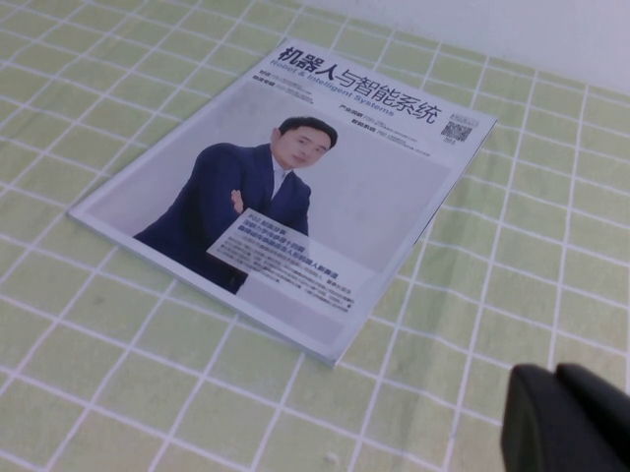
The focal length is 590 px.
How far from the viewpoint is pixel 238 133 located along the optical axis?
1.592 feet

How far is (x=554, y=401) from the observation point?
0.306 feet

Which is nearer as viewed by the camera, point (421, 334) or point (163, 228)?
point (421, 334)

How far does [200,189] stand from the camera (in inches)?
17.35

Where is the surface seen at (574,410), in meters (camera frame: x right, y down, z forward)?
(0.040, 0.024, 0.091)

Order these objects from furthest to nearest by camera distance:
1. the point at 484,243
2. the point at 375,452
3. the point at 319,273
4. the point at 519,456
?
the point at 484,243
the point at 319,273
the point at 375,452
the point at 519,456

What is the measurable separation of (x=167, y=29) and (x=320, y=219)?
0.278 metres

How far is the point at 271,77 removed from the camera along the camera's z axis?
53.8 centimetres

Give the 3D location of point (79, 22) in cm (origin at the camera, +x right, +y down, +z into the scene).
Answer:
(-21.9, -21.9, 56.6)

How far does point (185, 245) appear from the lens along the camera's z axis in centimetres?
40.6

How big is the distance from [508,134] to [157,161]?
298 millimetres

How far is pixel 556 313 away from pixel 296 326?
0.577 feet

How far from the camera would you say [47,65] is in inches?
20.50

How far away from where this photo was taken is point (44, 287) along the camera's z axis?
0.377 m

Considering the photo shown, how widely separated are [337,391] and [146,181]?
0.215 m

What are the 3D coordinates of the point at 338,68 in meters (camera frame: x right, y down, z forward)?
(0.026, -0.173, 0.557)

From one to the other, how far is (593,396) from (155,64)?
51.8 cm

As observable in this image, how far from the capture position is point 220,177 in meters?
0.450

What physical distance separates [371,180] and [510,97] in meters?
0.184

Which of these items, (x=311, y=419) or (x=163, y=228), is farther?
(x=163, y=228)

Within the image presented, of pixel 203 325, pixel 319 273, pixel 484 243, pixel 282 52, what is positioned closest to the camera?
pixel 203 325

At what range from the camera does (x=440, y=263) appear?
41.8cm

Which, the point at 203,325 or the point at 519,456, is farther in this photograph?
the point at 203,325
